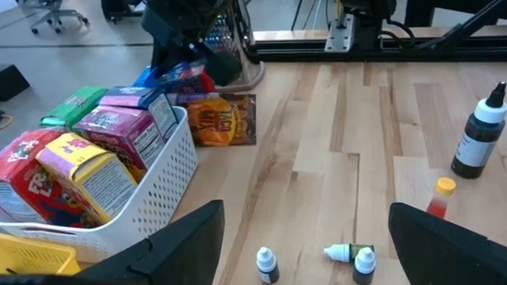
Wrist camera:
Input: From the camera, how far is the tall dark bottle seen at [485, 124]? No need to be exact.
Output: 31cm
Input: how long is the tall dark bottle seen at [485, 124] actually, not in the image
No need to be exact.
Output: 11cm
